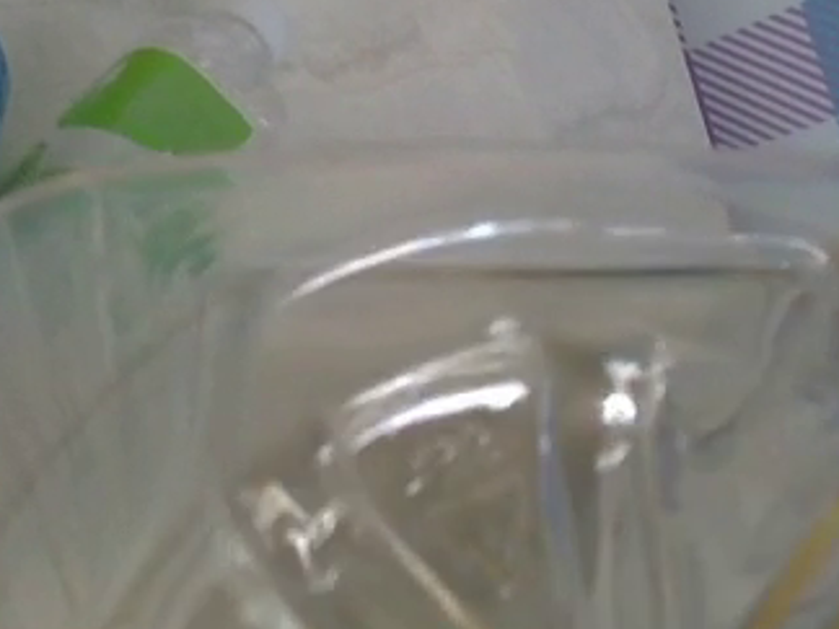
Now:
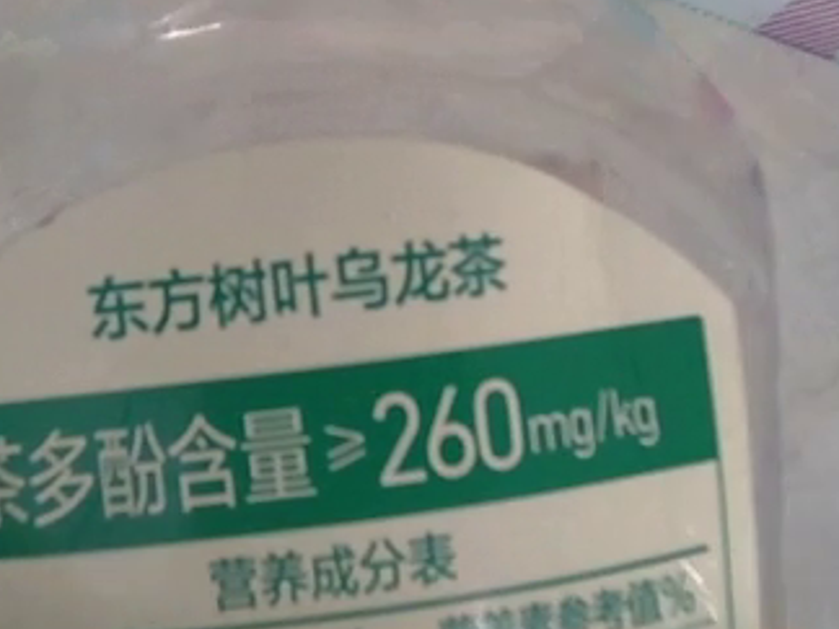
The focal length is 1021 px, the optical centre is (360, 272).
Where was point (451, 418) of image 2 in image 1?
moved
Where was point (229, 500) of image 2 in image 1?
moved
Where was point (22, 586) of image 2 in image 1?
out of view
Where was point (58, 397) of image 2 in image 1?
moved
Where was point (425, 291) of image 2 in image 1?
moved
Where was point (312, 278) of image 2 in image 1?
moved
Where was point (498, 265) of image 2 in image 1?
moved
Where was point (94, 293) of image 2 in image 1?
moved
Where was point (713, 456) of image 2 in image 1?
moved
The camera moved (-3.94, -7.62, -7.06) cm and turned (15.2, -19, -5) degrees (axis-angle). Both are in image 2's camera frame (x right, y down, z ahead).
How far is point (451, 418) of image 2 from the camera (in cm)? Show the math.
In image 1: it moved, so can't triangulate
Depth: about 5.3 cm
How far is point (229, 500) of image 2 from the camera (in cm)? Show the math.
In image 1: it moved, so can't triangulate
Depth: about 5.2 cm
